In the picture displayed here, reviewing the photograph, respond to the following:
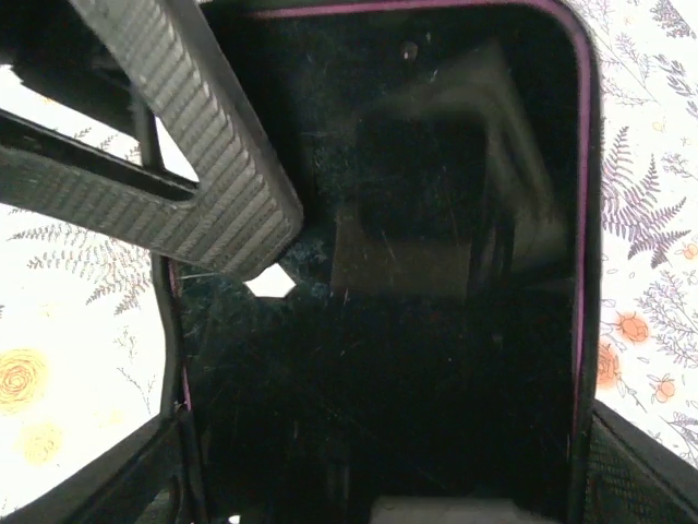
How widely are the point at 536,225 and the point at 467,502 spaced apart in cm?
5.3

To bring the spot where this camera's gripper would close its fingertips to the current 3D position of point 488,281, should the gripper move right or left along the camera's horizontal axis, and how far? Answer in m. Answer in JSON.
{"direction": "right", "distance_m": 0.017}

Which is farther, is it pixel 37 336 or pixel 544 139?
pixel 37 336

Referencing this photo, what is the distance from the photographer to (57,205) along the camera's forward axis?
0.074 meters

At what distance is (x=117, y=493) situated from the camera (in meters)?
0.068

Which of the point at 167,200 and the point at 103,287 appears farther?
the point at 103,287

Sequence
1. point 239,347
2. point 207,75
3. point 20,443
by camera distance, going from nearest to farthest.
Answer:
point 207,75
point 239,347
point 20,443

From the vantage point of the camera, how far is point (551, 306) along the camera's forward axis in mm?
81

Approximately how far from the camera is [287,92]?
8.1cm

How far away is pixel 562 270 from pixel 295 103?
5.5cm

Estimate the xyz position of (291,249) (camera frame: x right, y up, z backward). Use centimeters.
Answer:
(-1.0, 0.2, -8.4)

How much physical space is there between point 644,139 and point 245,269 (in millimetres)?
389

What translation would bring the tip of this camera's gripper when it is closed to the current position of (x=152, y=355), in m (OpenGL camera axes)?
(-0.128, -0.022, -0.198)

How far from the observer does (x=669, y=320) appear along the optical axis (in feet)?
1.037

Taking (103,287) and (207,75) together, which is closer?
(207,75)

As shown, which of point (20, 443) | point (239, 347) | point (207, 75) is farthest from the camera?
point (20, 443)

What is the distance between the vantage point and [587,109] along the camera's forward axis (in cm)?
7.4

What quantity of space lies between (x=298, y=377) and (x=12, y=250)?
301 millimetres

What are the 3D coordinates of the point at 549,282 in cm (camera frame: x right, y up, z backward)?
(3.6, -0.4, -8.1)

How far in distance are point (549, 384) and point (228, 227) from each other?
6.2cm

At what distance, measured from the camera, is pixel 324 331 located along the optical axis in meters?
0.085

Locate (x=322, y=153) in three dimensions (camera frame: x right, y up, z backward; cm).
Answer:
(-0.5, 1.9, -8.2)

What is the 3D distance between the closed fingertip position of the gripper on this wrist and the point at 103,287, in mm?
265

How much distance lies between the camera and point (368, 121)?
0.265 feet

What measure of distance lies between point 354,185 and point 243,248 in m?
0.022

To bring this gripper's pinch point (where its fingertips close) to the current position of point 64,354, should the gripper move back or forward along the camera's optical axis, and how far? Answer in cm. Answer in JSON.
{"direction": "forward", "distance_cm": 19.6}

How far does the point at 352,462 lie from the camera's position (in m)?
0.087
